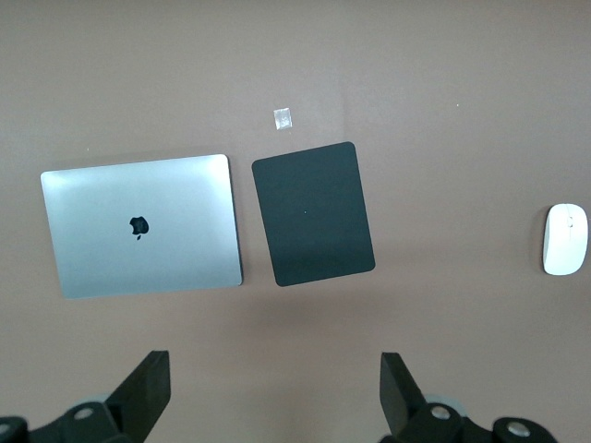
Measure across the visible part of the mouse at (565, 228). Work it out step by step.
Real size: about 11.0 cm
Edges: (565, 204), (565, 274)
Apparent size = 274 - 204 = 70 px
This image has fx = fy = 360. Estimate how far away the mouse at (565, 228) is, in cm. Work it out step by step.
Distance from the camera = focal length * real size / apparent size = 360 * 11.0 / 70 = 56.6 cm
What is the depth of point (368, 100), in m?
0.532
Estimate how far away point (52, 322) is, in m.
0.618
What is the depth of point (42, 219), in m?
0.587
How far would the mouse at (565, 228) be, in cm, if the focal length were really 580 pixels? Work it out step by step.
Distance from the camera = focal length * real size / apparent size = 580 * 11.0 / 70 = 91.1 cm
